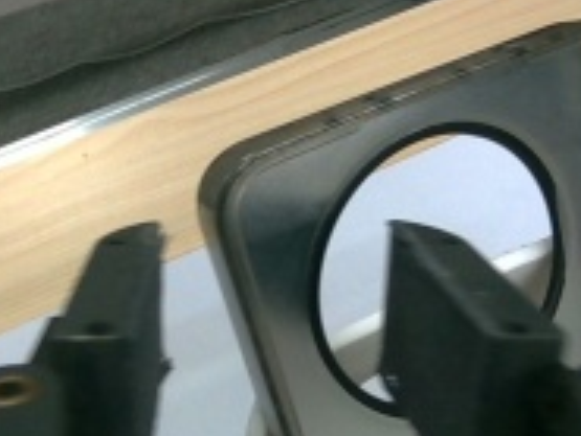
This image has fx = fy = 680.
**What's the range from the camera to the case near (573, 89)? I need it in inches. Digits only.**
4.9

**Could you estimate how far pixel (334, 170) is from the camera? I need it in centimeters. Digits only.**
11.2

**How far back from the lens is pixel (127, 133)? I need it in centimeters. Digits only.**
32.0

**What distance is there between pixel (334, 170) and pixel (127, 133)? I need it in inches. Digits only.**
8.9

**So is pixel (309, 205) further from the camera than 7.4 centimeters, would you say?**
yes

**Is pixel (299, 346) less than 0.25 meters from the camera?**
yes

